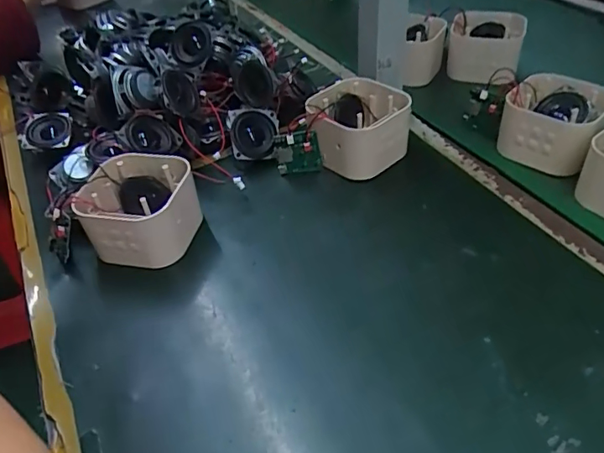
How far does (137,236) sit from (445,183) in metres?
0.289

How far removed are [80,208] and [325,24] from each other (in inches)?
27.54

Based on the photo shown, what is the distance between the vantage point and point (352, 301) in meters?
0.397

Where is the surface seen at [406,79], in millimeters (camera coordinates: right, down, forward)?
(133, -187, 651)

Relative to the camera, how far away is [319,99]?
0.521m

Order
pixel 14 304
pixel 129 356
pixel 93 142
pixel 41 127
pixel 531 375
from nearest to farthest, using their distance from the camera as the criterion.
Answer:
pixel 531 375, pixel 129 356, pixel 93 142, pixel 41 127, pixel 14 304

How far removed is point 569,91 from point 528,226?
0.573ft

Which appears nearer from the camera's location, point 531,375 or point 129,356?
point 531,375

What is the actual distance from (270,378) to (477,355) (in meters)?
0.146

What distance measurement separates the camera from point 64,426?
13.71 inches

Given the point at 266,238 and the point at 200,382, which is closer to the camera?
the point at 200,382

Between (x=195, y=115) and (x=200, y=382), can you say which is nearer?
(x=200, y=382)

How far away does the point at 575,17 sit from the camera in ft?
2.878

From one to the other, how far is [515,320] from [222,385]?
0.218 meters

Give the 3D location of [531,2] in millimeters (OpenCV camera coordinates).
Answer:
(377, -369, 844)

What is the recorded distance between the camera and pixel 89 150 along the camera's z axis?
1.722ft

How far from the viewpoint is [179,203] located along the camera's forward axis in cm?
43.4

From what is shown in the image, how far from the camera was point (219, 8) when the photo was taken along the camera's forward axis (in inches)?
32.75

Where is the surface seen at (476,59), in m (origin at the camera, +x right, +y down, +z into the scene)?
(0.224, -0.214, 0.660)

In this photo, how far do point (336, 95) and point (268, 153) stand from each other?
92 millimetres

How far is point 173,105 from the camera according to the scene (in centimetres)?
51.2

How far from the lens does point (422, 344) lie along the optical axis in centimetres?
36.7

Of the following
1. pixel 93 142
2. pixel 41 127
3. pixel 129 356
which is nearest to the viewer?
pixel 129 356
